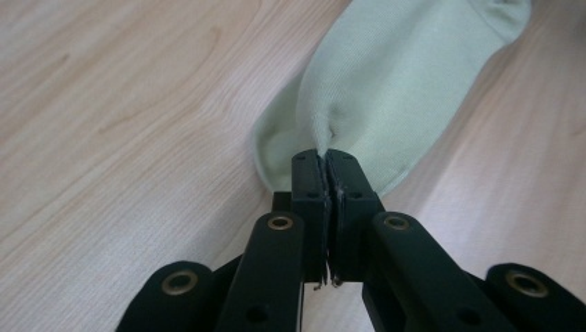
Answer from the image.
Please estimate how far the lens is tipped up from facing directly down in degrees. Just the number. 21
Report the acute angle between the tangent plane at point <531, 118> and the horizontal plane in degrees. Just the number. 0
